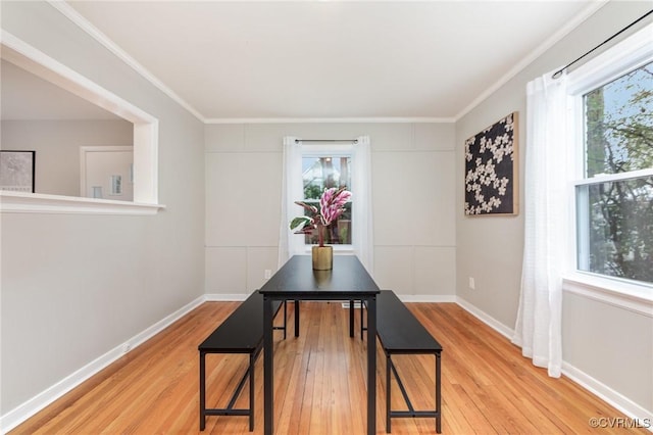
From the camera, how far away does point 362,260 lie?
3457 mm

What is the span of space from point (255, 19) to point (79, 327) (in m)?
2.40

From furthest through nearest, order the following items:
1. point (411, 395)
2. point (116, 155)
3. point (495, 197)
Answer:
point (116, 155) → point (495, 197) → point (411, 395)

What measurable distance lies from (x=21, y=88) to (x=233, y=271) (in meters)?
2.79

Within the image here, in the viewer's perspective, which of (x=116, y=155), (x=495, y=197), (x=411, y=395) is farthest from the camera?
(x=116, y=155)

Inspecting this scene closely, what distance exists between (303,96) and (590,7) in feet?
7.49

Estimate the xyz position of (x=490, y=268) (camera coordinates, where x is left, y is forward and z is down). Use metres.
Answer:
(-1.72, 2.79, 0.53)

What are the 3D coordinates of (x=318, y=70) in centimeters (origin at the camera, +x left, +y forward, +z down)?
(7, 240, -132)

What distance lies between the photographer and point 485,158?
9.31ft

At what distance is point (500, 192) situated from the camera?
101 inches

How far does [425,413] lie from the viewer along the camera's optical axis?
140cm

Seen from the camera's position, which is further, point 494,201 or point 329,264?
point 494,201

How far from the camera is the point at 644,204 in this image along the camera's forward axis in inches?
59.7

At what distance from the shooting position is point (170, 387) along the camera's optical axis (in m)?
1.76

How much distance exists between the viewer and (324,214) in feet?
5.60

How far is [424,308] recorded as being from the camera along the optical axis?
329cm

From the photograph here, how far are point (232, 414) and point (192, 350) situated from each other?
1.08 metres

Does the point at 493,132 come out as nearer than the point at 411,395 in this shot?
No

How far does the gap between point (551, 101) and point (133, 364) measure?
12.1 ft

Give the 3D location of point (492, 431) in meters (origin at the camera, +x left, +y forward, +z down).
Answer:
(-0.87, 1.39, 1.12)

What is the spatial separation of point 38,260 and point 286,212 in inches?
89.7

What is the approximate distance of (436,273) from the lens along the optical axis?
3584mm

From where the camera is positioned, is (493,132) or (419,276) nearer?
(493,132)
